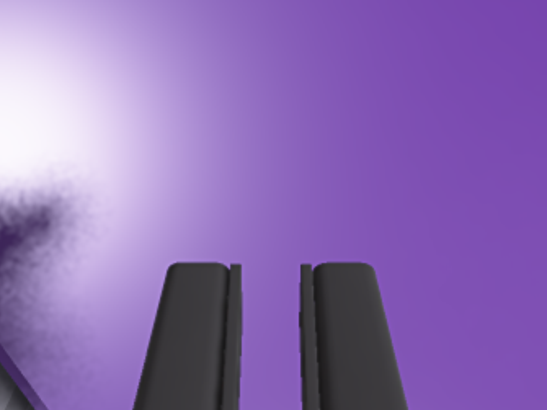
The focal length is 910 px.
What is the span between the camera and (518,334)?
0.916 ft

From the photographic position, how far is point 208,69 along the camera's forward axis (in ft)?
0.739

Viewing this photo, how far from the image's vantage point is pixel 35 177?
0.209m

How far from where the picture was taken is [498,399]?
27.8 cm

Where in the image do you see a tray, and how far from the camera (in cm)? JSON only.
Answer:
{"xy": [409, 115], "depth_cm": 25.3}

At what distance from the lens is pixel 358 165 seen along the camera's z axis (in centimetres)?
24.8
